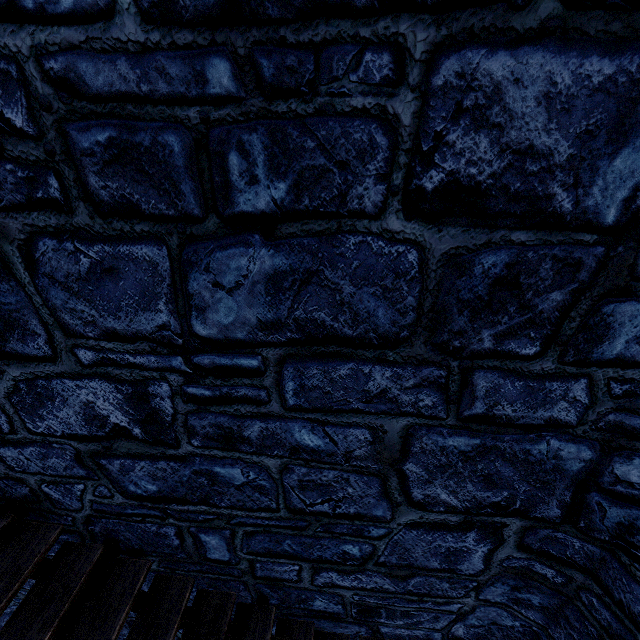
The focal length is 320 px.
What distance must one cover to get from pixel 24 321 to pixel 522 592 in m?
3.98

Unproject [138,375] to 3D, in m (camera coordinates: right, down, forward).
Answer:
(-1.04, 0.32, 1.84)

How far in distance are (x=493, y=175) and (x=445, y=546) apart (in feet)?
8.38

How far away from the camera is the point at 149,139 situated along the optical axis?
4.06 ft

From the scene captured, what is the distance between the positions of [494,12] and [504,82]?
0.63ft

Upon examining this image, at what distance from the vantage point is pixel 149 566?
102 inches

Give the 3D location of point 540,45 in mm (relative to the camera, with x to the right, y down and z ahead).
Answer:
(694, -865, 1008)

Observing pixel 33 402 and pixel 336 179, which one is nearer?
pixel 336 179

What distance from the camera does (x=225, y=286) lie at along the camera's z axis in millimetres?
1513

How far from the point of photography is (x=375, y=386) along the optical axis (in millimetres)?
1723

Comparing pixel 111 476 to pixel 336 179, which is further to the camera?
pixel 111 476

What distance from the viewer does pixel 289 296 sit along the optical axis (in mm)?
1509

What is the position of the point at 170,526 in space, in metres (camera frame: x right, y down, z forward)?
(-1.22, 1.68, 2.61)

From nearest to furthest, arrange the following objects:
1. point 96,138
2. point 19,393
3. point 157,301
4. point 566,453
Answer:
point 96,138
point 157,301
point 566,453
point 19,393

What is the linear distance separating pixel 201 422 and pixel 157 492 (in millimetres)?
907

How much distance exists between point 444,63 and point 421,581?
3463 mm

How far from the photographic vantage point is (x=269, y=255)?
1.42 metres

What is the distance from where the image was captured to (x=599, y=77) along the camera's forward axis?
40.6 inches

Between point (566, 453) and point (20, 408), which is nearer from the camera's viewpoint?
point (566, 453)

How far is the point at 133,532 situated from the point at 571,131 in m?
3.81

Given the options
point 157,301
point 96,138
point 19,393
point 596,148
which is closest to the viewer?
point 596,148

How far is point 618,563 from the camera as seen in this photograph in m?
2.01

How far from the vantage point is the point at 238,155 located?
124 centimetres
